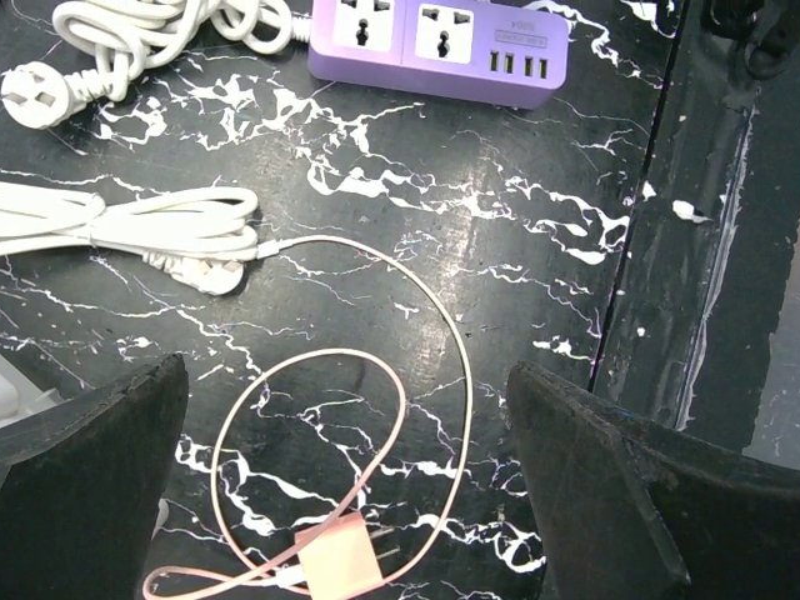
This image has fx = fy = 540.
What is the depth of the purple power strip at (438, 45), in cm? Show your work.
Real size ≈ 15.8 cm
Endpoints: (311, 27), (567, 64)
Size in pixels = sqrt((567 - 311)^2 + (64 - 27)^2) = 259 px
Depth = focal length * real size / size in pixels = 540 * 15.8 / 259 = 32.9 cm
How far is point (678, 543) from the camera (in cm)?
7.1
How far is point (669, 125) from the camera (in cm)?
37.3
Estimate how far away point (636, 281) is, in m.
0.365
